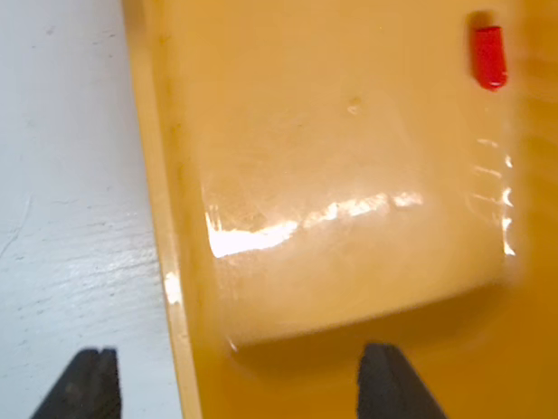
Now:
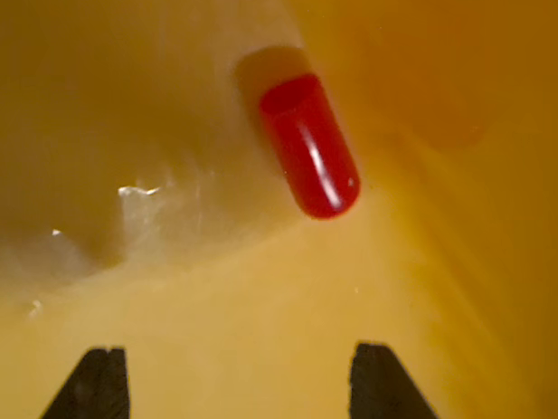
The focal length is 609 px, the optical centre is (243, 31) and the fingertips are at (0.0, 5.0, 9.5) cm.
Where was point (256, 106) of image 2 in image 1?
[472, 33]
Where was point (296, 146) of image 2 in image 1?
[483, 54]
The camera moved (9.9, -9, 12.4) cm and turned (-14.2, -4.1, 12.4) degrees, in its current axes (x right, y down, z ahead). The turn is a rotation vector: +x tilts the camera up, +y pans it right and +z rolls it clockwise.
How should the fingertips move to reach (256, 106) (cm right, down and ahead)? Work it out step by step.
Match in image 1: (472, 33)
Lens distortion: small
Corrected for the turn = (472, 33) rotated by (14.2, 4.1, -12.4) degrees = (512, -181)
Parallax in y = -181 - 106 = -287 px
Pixels from centre = -181 - 31 = -212 px
Depth = (focal length · move down - pixels from centre · move ahead) / parallax = (609 · (-9) - (-212) · 12.4) / (-287) = (-5481 - (-2628.8)) / (-287) = -2852.2 / (-287) = 9.9 cm
Right of the camera = (x - centre x) · depth / focal length = (256 - 243) · 9.9 / 609 = 0.2 cm
Down from the camera = (y - centre y) · depth / focal length = (106 - 31) · 9.9 / 609 = 1.2 cm
From the fingertips = (right, down, depth) - fingertips = (0.2, 1.2, 9.9) - (0.0, 5.0, 9.5) = (0.2, -3.8, 0.4) cm
If I closed now, would that point be between the fingertips? no
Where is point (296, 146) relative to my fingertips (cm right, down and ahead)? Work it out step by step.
Match in image 1: (483, 54)
Lens distortion: small
Corrected for the turn = (483, 54) rotated by (14.2, 4.1, -12.4) degrees = (526, -161)
Parallax in y = -161 - 146 = -307 px
Pixels from centre = -161 - 31 = -192 px
Depth = (focal length · move down - pixels from centre · move ahead) / parallax = (609 · (-9) - (-192) · 12.4) / (-307) = (-5481 - (-2380.8)) / (-307) = -3100.2 / (-307) = 10.1 cm
Right of the camera = (x - centre x) · depth / focal length = (296 - 243) · 10.1 / 609 = 0.9 cm
Down from the camera = (y - centre y) · depth / focal length = (146 - 31) · 10.1 / 609 = 1.9 cm
From the fingertips = (right, down, depth) - fingertips = (0.9, 1.9, 10.1) - (0.0, 5.0, 9.5) = (0.9, -3.1, 0.6) cm
If I closed now, would that point be between the fingertips? no
